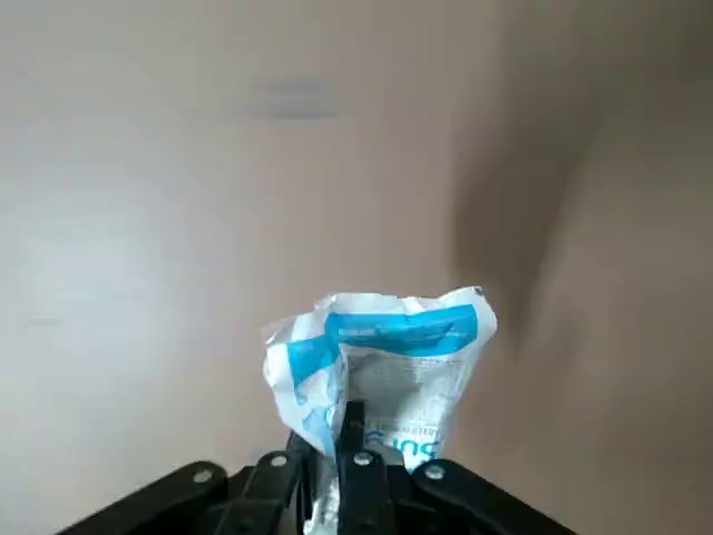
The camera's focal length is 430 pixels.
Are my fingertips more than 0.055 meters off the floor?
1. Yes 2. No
1. Yes
